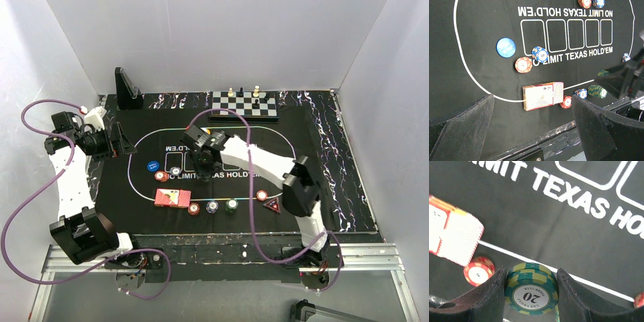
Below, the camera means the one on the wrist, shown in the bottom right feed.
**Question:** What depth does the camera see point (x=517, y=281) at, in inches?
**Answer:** Roughly 4.9 in from the viewpoint.

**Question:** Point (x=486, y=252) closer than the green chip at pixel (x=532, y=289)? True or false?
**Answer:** False.

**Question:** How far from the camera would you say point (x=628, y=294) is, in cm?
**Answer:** Roughly 27.8 cm from the viewpoint.

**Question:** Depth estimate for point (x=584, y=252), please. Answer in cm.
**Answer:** Around 24.9 cm.

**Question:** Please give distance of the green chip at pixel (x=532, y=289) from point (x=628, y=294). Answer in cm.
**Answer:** 21.6 cm

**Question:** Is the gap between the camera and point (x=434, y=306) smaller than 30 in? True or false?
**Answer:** True.

